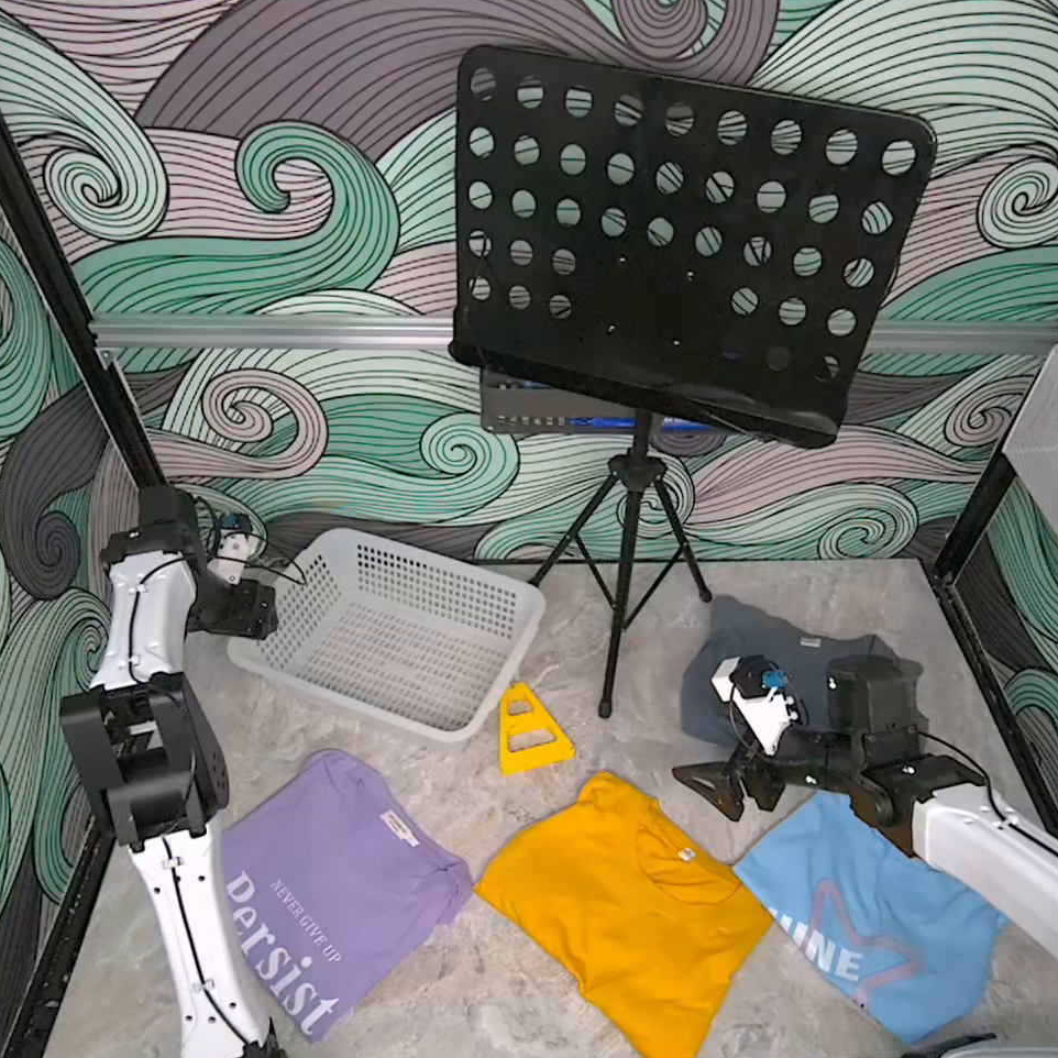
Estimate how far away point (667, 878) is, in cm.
90.7
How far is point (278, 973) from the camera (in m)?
0.829
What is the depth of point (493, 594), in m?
1.089
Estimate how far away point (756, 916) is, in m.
0.879
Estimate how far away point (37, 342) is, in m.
0.907
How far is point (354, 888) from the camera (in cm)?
88.9
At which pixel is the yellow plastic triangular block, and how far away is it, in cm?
(531, 739), 102.6 cm
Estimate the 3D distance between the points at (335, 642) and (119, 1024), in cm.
51.4
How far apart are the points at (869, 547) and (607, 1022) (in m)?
0.831
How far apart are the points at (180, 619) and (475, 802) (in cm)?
41.7
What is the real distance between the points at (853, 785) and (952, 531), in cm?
74.2
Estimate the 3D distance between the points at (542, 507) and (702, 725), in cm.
41.0
